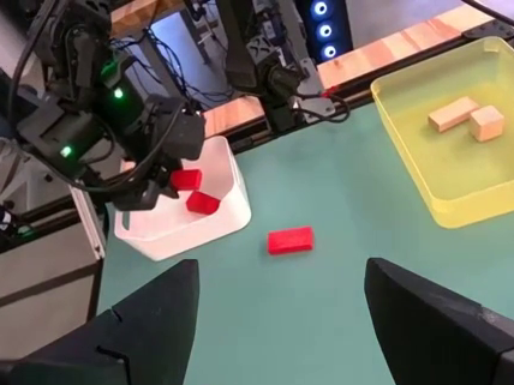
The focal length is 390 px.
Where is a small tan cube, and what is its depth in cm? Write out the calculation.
Pixel: (488, 120)
Edge pixels: (481, 108), (493, 138)
Size in the image = sqrt((493 - 481)**2 + (138 - 108)**2) = 32 px
Real size ~ 4.3 cm
Depth = focal length * real size / size in the image = 390 * 4.3 / 32 = 52.4 cm
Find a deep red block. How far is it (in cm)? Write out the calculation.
Pixel: (290, 240)
Edge pixels: (268, 244), (312, 237)
Size in the image = sqrt((312 - 268)**2 + (244 - 237)**2) = 45 px
Real size ~ 6.1 cm
Depth = focal length * real size / size in the image = 390 * 6.1 / 45 = 52.9 cm
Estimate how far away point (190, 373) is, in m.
0.48
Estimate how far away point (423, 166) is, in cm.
53.9
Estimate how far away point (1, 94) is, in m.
0.55
